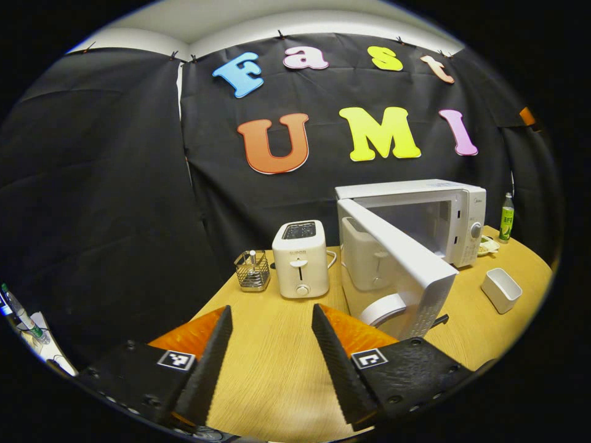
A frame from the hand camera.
- real distance the white toaster at (301, 258) to the surface at (286, 314): 14.1 cm
- est. distance the surface at (268, 209) to the surface at (165, 148): 51.8 cm
- the surface at (319, 242) or the surface at (175, 312) in front: The surface at (319, 242)
- lens-to-white toaster at (301, 258) distance: 39.1 cm
- the surface at (291, 162) camera distance: 75.6 cm
